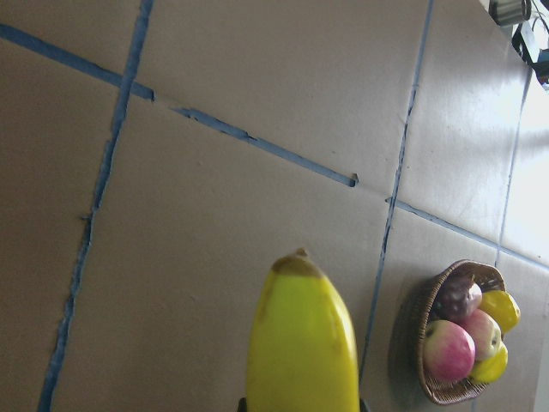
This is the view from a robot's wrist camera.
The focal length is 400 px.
Next: point column 449, row 212 or point column 183, row 70, which is closer to the camera? Answer in JSON.
Answer: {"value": "point column 183, row 70"}
